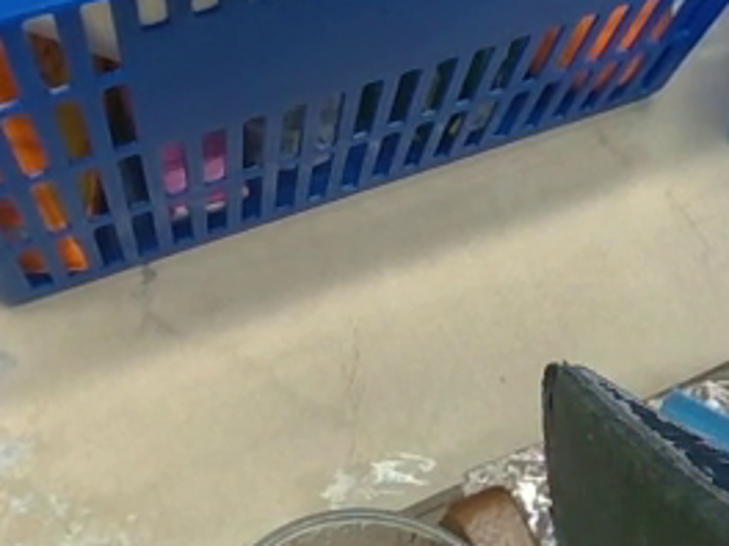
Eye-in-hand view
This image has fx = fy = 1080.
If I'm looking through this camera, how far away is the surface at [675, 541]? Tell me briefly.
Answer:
Around 10.4cm.
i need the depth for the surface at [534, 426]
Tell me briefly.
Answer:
43.6cm.
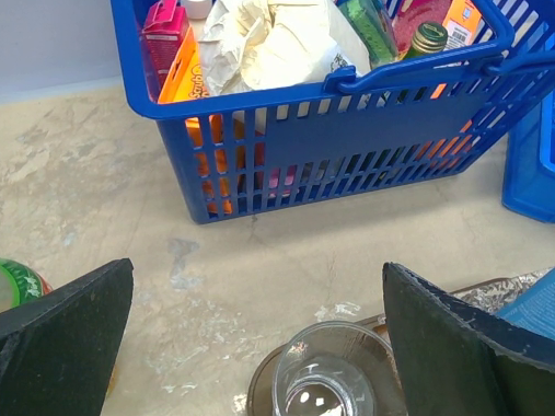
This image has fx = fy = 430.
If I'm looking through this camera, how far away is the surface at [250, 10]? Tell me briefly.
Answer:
Around 30.1cm.
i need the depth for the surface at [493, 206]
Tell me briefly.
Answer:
49.5cm.
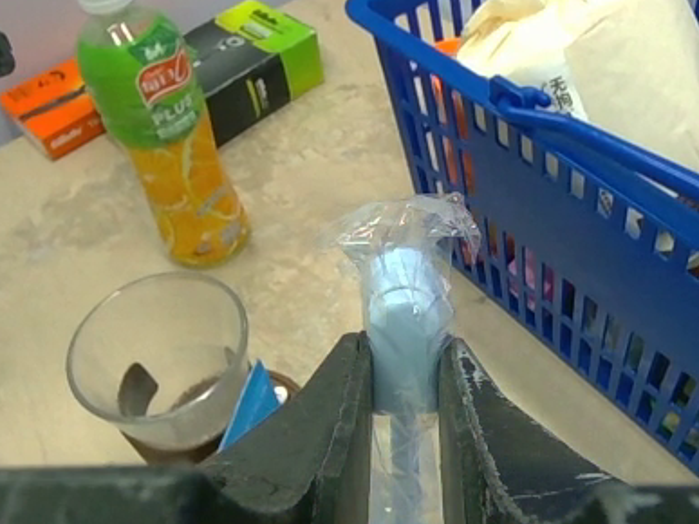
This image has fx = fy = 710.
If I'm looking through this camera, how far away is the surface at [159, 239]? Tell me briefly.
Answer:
Around 56.9cm.
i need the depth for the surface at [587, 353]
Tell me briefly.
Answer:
41.6cm.
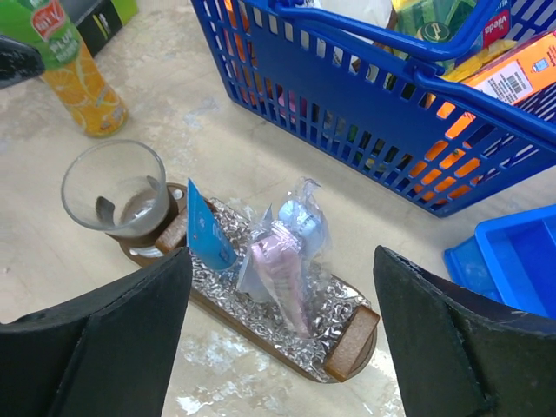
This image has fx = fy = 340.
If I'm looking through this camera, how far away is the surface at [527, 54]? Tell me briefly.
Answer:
Around 30.5cm.
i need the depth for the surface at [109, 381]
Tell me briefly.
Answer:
7.9cm.
